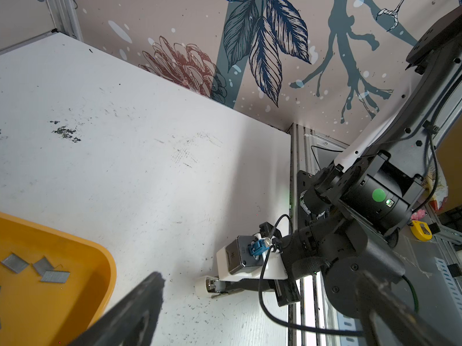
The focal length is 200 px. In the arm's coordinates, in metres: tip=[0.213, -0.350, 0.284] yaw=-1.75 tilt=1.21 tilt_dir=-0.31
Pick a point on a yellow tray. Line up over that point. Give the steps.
Yellow tray: at (45, 312)
Where the gripper would land: (194, 330)
Gap right in the picture ≈ -0.181 m
Gap up in the picture ≈ 0.013 m
Picture right, in the arm's axes = (cos(yaw), sin(yaw)) = (cos(-1.75), sin(-1.75)) = (-0.178, -0.984)
Picture up, in the arm's axes = (-sin(yaw), cos(yaw)) = (0.984, -0.178)
Move = gap right * picture right + gap up * picture up = -0.181 * (-0.178, -0.984) + 0.013 * (0.984, -0.178) = (0.045, 0.176) m
New position = tip + move = (0.213, -0.350) + (0.045, 0.176) = (0.258, -0.174) m
Distance to move = sqrt(0.045^2 + 0.176^2) = 0.182 m
Lined up before moving (within 0.02 m)? 0.182 >= 0.02, so no
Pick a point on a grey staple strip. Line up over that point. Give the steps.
Grey staple strip: at (41, 265)
Where the gripper would land: (194, 330)
Gap right in the picture ≈ -0.211 m
Gap up in the picture ≈ 0.059 m
Picture right, in the arm's axes = (cos(yaw), sin(yaw)) = (cos(-1.75), sin(-1.75)) = (-0.178, -0.984)
Picture up, in the arm's axes = (-sin(yaw), cos(yaw)) = (0.984, -0.178)
Move = gap right * picture right + gap up * picture up = -0.211 * (-0.178, -0.984) + 0.059 * (0.984, -0.178) = (0.096, 0.197) m
New position = tip + move = (0.213, -0.350) + (0.096, 0.197) = (0.309, -0.153) m
Distance to move = sqrt(0.096^2 + 0.197^2) = 0.219 m
Lined up before moving (within 0.02 m)? 0.219 >= 0.02, so no
